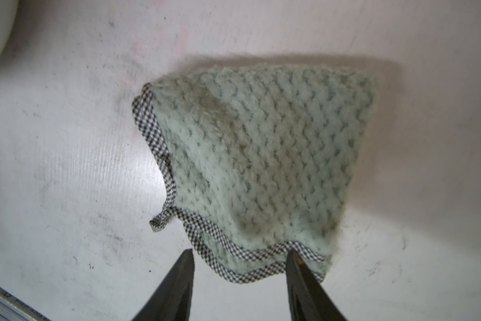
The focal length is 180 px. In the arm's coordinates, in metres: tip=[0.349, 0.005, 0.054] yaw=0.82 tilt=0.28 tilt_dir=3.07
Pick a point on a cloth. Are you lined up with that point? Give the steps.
Cloth: pixel (257, 154)
Spot straight below the gripper: (243, 238)
Offset right in the image ≈ 0.007 m
Offset up in the image ≈ 0.051 m
Image right, in the arm's axes = (cos(yaw), sin(yaw)) = (cos(0.82), sin(0.82)) = (0.682, 0.731)
Image up, in the arm's axes = (-sin(yaw), cos(yaw)) = (-0.731, 0.682)
Move = offset right · image right + offset up · image up = 0.007 · (0.682, 0.731) + 0.051 · (-0.731, 0.682) = (-0.033, 0.040) m
Goal = tip + move = (0.349, 0.005) + (-0.033, 0.040) = (0.316, 0.045) m
Length of the move = √((-0.033)² + 0.040²) = 0.052 m
Lined up (within 0.02 m)? 0.052 ≥ 0.02, so no
